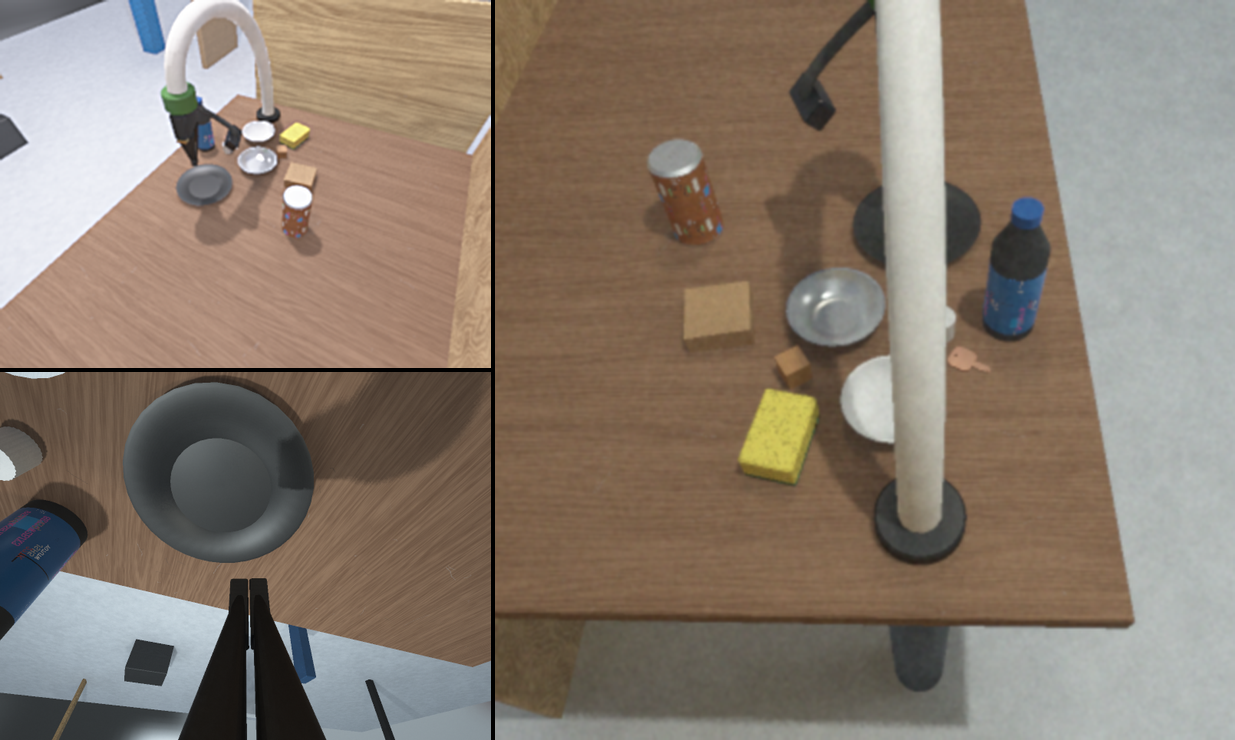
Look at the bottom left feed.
<question>Report the point-to-point distance between the cap at pixel <17, 453> and the plate at pixel <218, 473>.</question>
<answer>About 151 mm</answer>
<question>Which lies at a shorter distance from the camera: the cap at pixel <17, 453> or the spot at pixel <371, 570>?</question>
<answer>The cap at pixel <17, 453></answer>
<question>How far is the plate at pixel <218, 473> from where the picture was taken?</question>
<answer>About 194 mm</answer>
<question>Hey, which is nearer the camera, the spot at pixel <129, 598> or the spot at pixel <447, 418>?</question>
<answer>The spot at pixel <447, 418></answer>
<question>i need the depth for the spot at pixel <34, 520></question>
<answer>About 199 mm</answer>
<question>Depth order question: does the spot at pixel <216, 628> come after the spot at pixel <254, 504> going away from the camera?</question>
<answer>Yes</answer>
<question>The spot at pixel <238, 457> is how far from the camera?</question>
<answer>About 185 mm</answer>
